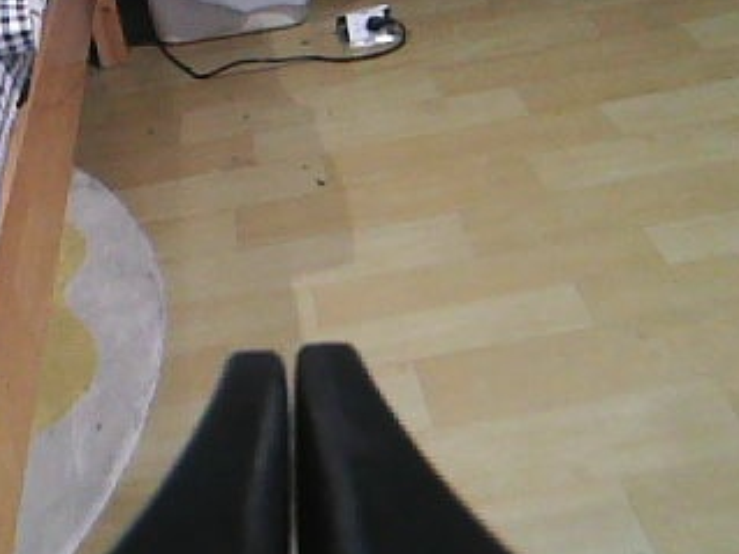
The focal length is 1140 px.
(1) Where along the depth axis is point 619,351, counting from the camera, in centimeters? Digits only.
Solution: 152.1
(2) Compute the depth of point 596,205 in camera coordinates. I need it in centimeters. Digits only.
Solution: 178.4
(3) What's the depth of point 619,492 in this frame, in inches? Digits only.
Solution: 52.6
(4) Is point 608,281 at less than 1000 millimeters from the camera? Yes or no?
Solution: No.
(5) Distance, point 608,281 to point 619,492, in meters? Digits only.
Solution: 0.380
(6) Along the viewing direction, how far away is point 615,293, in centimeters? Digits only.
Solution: 161.4
